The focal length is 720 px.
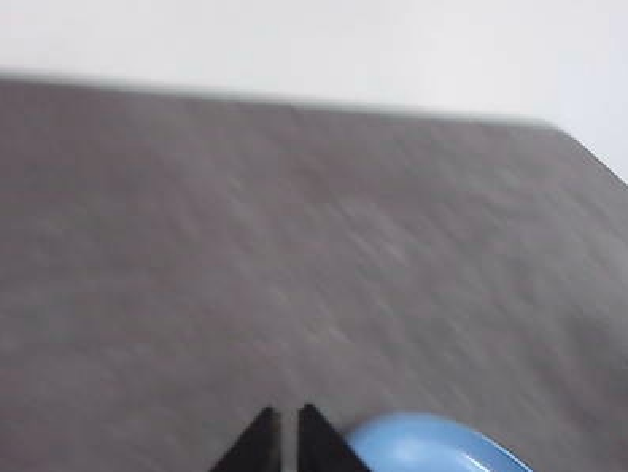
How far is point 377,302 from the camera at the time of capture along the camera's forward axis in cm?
66.1

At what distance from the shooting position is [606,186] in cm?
111.4

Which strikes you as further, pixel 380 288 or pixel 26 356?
pixel 380 288

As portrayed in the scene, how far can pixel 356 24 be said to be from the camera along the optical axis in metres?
0.84

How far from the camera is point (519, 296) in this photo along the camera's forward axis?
0.77 m

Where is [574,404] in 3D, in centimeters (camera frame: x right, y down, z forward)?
(23.7, 15.4, 66.5)

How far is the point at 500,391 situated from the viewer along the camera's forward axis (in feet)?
2.09

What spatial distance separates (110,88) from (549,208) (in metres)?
0.58

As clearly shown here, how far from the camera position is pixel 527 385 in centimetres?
65.7

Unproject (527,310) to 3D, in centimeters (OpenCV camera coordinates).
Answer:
(22.0, 7.8, 75.4)

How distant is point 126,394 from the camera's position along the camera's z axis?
470 mm

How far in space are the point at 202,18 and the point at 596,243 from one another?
0.57 metres

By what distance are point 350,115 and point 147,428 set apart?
1.895 feet

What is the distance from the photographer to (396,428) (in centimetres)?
52.2

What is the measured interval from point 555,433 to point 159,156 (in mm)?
441

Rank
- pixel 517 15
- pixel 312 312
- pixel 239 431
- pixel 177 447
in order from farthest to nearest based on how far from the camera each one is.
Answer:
pixel 517 15
pixel 312 312
pixel 239 431
pixel 177 447

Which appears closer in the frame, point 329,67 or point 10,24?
point 10,24

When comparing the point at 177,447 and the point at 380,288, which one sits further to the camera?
the point at 380,288

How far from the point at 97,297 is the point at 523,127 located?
2.679ft

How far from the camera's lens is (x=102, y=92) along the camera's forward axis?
746mm

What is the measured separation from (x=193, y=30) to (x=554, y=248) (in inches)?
19.39

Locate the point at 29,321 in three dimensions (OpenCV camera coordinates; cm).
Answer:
(-19.3, 5.8, 48.4)

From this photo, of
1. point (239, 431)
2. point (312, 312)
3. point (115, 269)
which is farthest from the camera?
point (312, 312)
